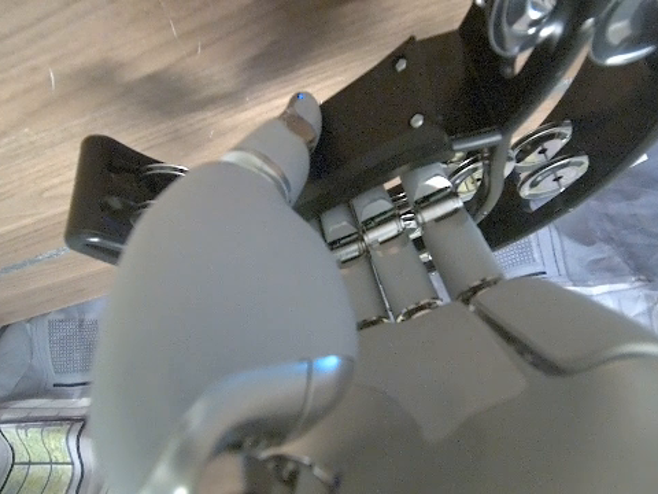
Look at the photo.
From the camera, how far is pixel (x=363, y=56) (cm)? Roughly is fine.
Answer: Pixel (x=363, y=56) sits about 19 centimetres away.
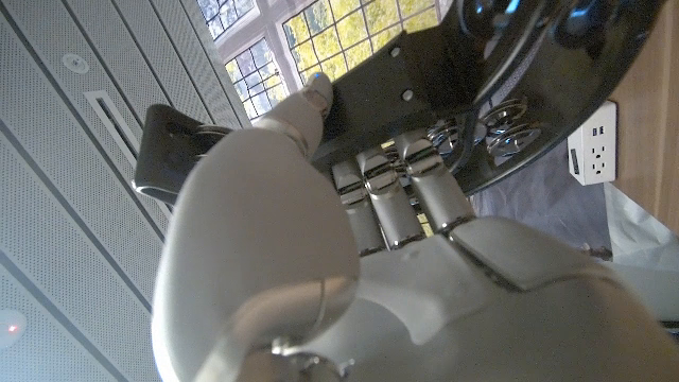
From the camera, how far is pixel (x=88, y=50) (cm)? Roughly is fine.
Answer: Pixel (x=88, y=50) sits about 98 centimetres away.
